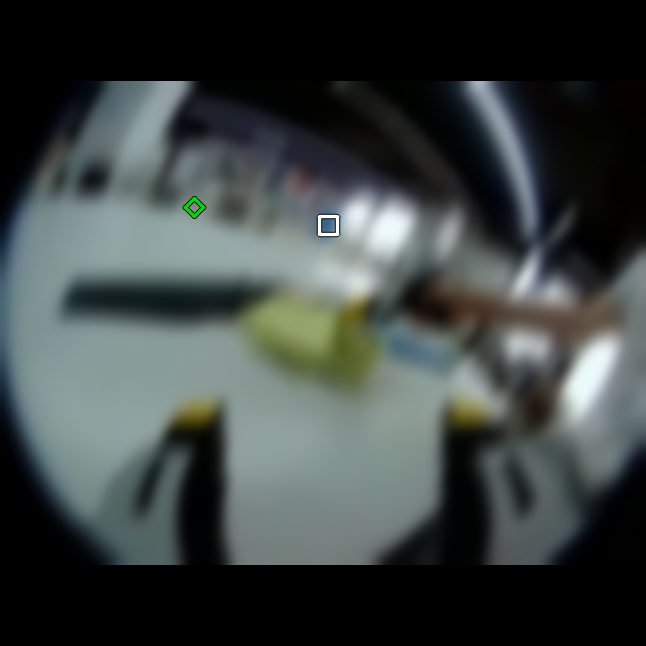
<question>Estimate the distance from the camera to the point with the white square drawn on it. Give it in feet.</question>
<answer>8.6 ft</answer>
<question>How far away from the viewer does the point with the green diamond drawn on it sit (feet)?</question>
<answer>5.5 ft</answer>
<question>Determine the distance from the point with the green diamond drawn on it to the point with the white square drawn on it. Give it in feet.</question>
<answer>5.6 ft</answer>
